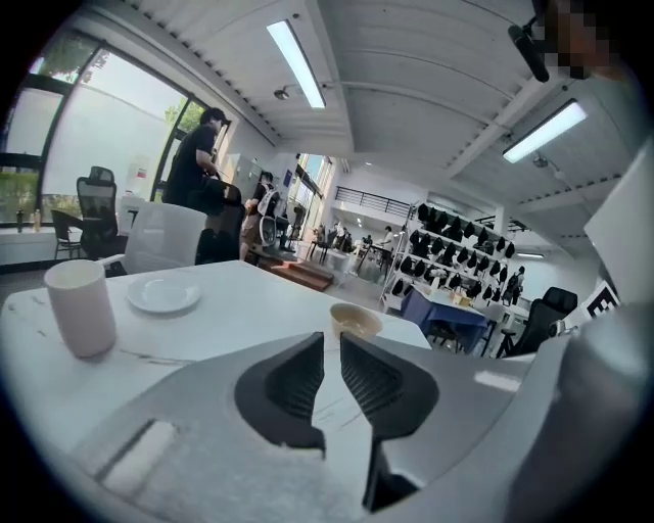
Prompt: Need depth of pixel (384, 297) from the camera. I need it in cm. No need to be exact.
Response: 277 cm.

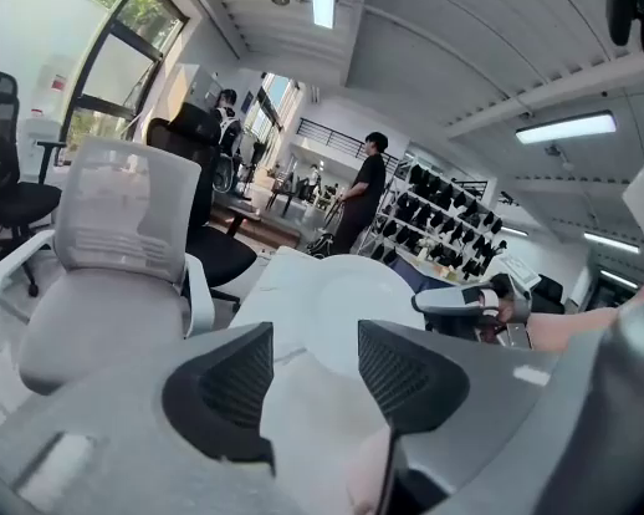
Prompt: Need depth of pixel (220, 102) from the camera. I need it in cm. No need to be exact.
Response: 185 cm.

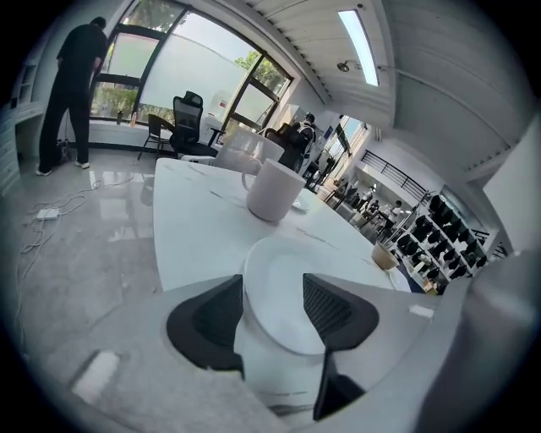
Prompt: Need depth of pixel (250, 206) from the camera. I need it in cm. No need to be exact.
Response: 23 cm.

